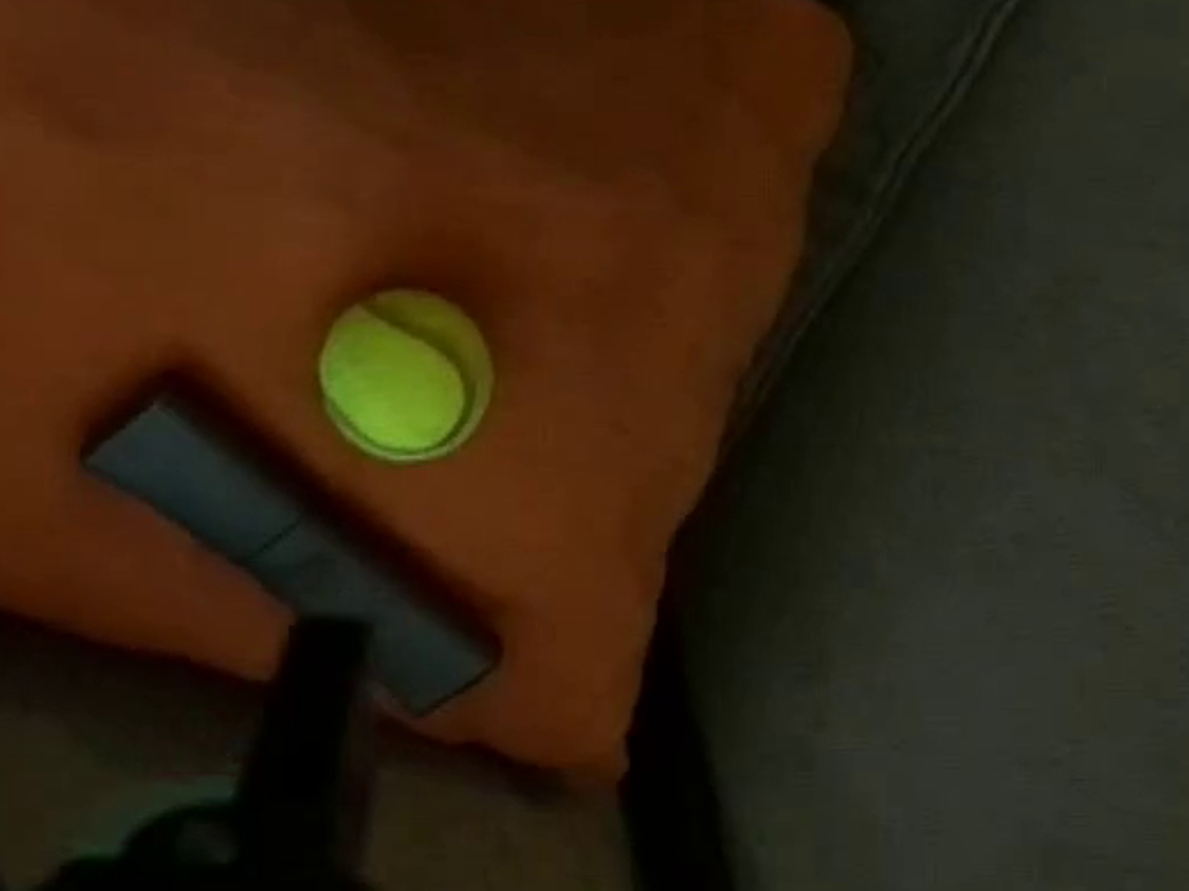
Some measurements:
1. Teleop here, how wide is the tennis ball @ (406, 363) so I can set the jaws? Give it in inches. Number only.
2.4
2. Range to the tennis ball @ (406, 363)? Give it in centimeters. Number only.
59.6
